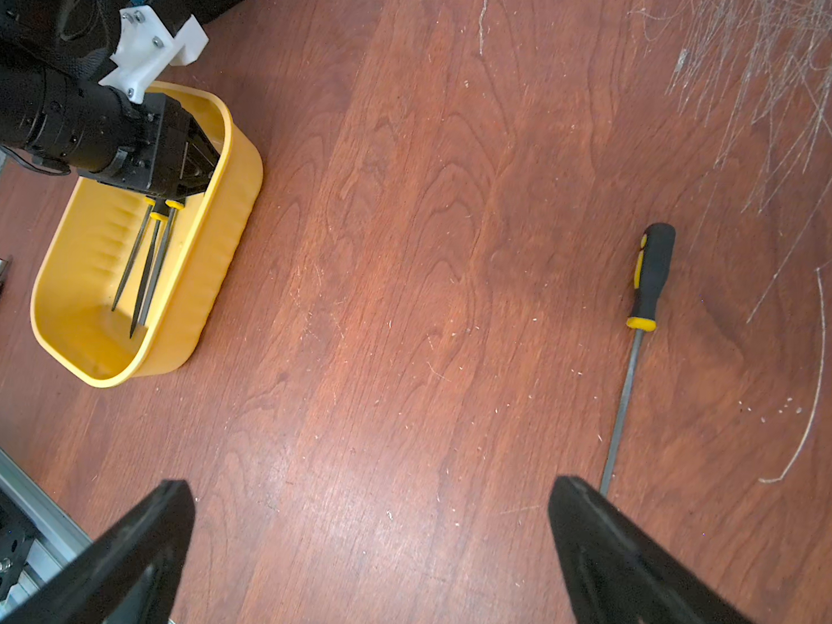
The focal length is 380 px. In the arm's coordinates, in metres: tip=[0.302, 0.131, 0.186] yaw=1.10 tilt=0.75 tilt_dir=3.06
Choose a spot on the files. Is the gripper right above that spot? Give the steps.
Files: at (147, 272)
Spot straight below the gripper: (462, 425)
Error right in the picture ≈ -0.308 m
Error up in the picture ≈ 0.125 m
Picture right, in the arm's axes = (cos(yaw), sin(yaw)) = (cos(1.10), sin(1.10)) = (0.454, 0.891)
Picture up, in the arm's axes = (-sin(yaw), cos(yaw)) = (-0.891, 0.454)
Move = error right × picture right + error up × picture up = -0.308 × (0.454, 0.891) + 0.125 × (-0.891, 0.454) = (-0.251, -0.218) m
Target = tip + move = (0.302, 0.131) + (-0.251, -0.218) = (0.051, -0.087) m
Distance to move = √((-0.251)² + (-0.218)²) = 0.332 m
Lined up (within 0.02 m)? 0.332 ≥ 0.02, so no
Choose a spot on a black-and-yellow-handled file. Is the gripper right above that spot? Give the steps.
Black-and-yellow-handled file: at (651, 275)
Spot straight below the gripper: (462, 425)
Error right in the picture ≈ 0.116 m
Error up in the picture ≈ 0.085 m
Picture right, in the arm's axes = (cos(yaw), sin(yaw)) = (cos(1.10), sin(1.10)) = (0.454, 0.891)
Picture up, in the arm's axes = (-sin(yaw), cos(yaw)) = (-0.891, 0.454)
Move = error right × picture right + error up × picture up = 0.116 × (0.454, 0.891) + 0.085 × (-0.891, 0.454) = (-0.023, 0.142) m
Target = tip + move = (0.302, 0.131) + (-0.023, 0.142) = (0.279, 0.273) m
Distance to move = √((-0.023)² + 0.142²) = 0.144 m
Lined up (within 0.02 m)? 0.144 ≥ 0.02, so no
